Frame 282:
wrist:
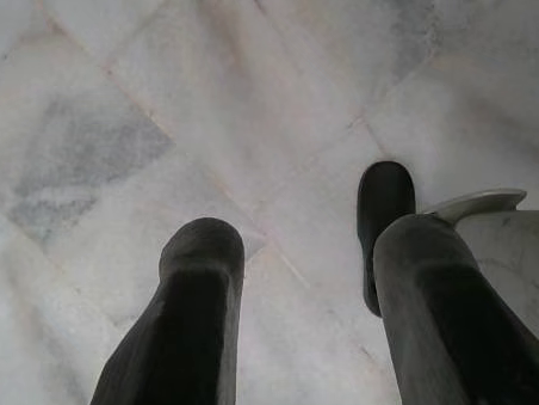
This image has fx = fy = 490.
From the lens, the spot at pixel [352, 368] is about 62 centimetres away.
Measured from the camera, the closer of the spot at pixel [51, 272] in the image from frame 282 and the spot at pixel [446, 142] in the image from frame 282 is the spot at pixel [446, 142] in the image from frame 282.
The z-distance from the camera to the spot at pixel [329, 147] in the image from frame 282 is 60 centimetres.
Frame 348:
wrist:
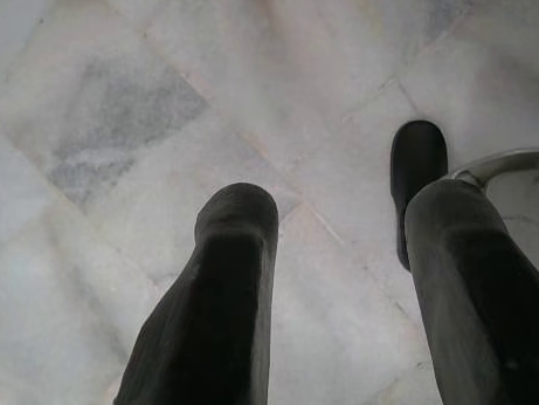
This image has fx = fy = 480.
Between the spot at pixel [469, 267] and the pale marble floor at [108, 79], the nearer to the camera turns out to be the spot at pixel [469, 267].
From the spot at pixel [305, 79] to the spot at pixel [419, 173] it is 18 centimetres.
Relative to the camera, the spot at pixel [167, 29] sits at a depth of 62 centimetres.
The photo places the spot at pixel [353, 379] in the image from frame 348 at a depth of 64 centimetres.
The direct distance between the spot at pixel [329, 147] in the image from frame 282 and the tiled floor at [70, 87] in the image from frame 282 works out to 34 centimetres.
